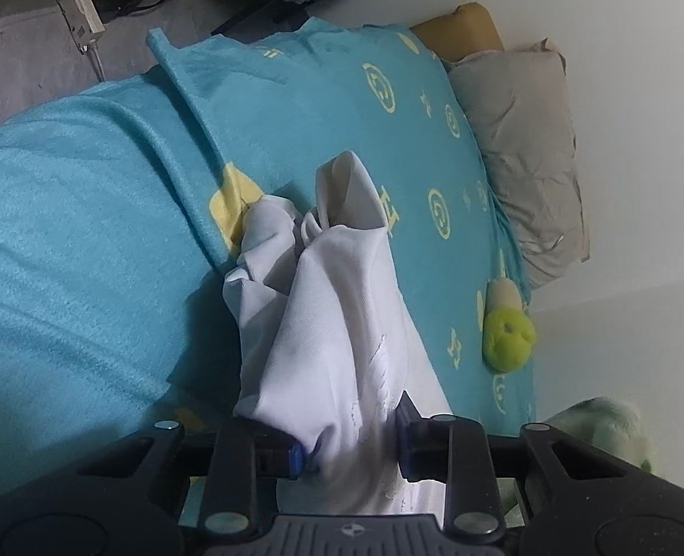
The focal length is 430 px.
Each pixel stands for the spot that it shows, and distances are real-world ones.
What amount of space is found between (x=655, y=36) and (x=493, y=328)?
1.045 meters

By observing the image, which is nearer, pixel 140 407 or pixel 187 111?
pixel 140 407

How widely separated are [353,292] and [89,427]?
0.359ft

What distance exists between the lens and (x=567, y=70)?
100.7 centimetres

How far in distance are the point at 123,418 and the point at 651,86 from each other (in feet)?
4.694

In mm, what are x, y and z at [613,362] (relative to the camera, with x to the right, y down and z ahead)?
(870, 261, 1146)

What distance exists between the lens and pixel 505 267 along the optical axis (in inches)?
40.50

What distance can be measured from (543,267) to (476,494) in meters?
1.198

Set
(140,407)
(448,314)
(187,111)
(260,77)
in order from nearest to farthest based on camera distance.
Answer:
(140,407), (187,111), (260,77), (448,314)

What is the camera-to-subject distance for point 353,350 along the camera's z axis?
0.420 feet

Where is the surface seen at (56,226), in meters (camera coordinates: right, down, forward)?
(-0.116, -0.022, 0.144)

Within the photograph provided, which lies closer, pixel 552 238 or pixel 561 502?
pixel 561 502

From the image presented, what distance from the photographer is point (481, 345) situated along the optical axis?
2.247 ft

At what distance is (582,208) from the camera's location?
3.711ft

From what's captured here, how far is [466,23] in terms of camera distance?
935 millimetres

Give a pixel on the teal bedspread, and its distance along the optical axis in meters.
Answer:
[35,252], 0.133 meters

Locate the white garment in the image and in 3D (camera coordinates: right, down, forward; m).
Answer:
(326,310), at (-0.005, 0.010, 0.130)

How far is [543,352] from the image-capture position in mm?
1350

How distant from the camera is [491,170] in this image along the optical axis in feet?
3.397
